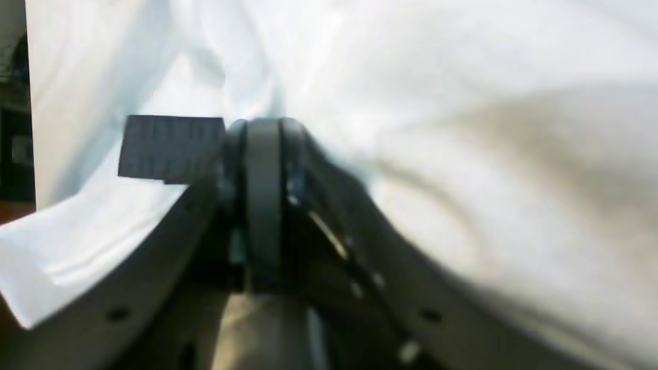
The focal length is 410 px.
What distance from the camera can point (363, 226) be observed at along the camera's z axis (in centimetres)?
7.9

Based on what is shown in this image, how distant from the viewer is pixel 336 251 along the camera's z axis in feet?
0.262

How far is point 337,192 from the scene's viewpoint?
0.088 m

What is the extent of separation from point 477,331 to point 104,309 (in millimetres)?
52

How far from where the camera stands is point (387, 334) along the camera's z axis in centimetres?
6.2

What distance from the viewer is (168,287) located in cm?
6.2

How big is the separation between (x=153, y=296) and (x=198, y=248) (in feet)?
0.044

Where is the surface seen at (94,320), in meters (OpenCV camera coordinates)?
(-0.032, 0.018, 0.054)

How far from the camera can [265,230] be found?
93 millimetres

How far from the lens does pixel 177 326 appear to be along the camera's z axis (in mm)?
65

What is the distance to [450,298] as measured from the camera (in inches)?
2.56

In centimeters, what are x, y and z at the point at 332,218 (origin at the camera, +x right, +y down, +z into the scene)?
(0.0, 0.7, 8.3)

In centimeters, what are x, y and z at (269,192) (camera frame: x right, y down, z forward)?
(-1.4, 0.2, 9.2)

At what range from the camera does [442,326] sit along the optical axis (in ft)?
0.194
